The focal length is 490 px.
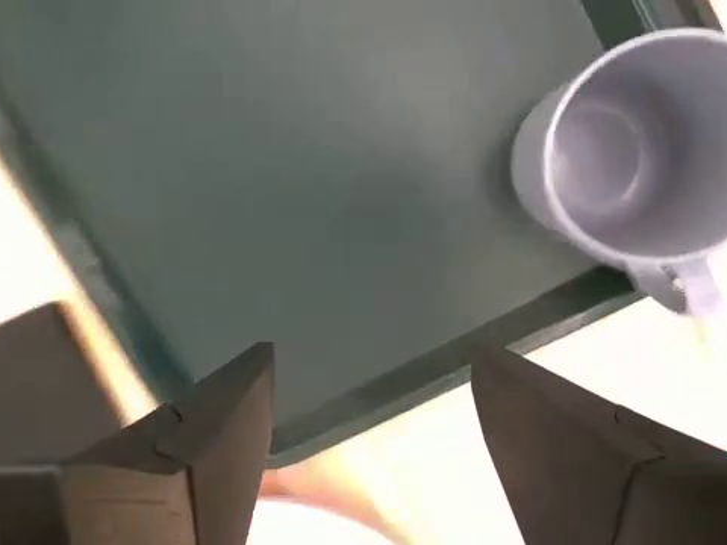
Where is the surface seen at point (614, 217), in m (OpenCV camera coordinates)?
(0.138, -0.030, 0.281)

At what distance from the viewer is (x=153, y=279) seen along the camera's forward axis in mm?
316

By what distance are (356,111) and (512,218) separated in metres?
0.110

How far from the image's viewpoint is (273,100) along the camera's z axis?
0.290m

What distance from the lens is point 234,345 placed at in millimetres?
318

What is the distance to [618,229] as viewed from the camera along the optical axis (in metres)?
0.271

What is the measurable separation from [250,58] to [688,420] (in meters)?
0.338

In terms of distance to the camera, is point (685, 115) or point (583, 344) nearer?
point (685, 115)

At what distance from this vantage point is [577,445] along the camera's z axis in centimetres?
7.1

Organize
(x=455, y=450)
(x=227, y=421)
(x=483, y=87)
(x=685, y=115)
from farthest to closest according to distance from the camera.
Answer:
(x=455, y=450) > (x=483, y=87) > (x=685, y=115) > (x=227, y=421)

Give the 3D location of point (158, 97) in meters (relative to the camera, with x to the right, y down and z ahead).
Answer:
(-0.127, -0.108, 0.294)

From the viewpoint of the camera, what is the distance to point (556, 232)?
28.8 cm

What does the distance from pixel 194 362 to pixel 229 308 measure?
4.6cm

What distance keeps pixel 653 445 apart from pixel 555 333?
23.9cm

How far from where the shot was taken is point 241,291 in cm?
31.1

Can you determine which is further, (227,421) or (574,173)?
(574,173)

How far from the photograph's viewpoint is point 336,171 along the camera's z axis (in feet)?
0.965

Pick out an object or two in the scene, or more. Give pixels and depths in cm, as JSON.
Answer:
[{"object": "mug", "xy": [677, 152], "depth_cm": 26.1}]
